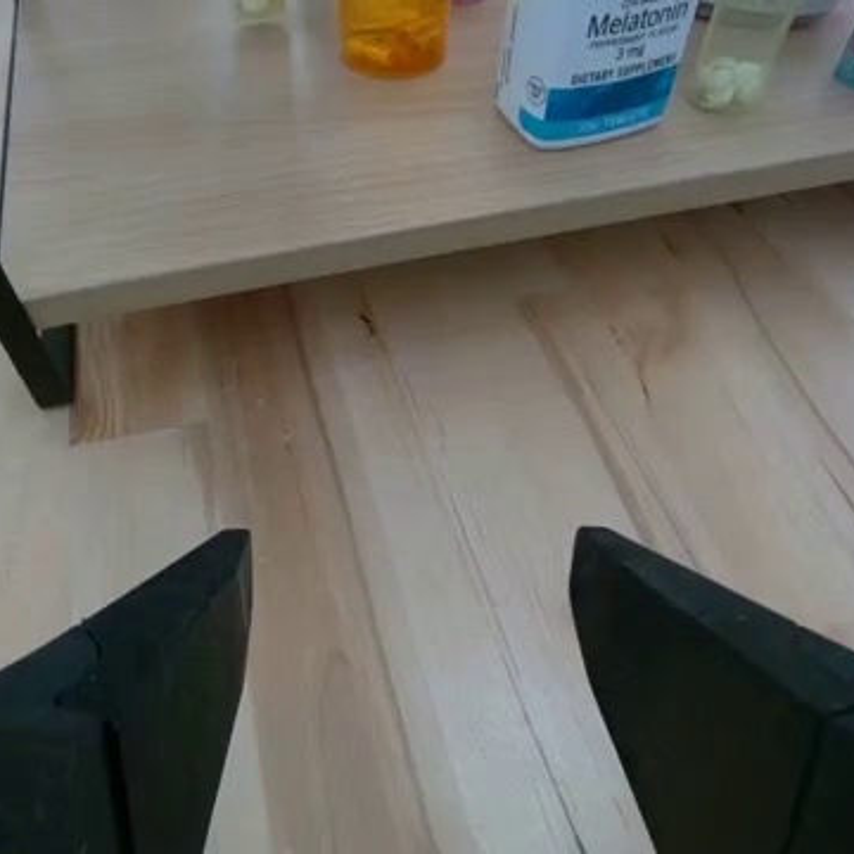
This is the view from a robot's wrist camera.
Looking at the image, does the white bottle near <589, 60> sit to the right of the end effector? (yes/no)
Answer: Yes.
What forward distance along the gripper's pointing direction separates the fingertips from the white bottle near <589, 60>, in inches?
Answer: 5.7 inches.
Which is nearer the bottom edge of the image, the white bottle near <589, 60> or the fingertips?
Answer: The fingertips.
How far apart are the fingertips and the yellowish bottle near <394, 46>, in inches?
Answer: 8.8 inches.
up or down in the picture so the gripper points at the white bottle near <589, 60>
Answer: Up.
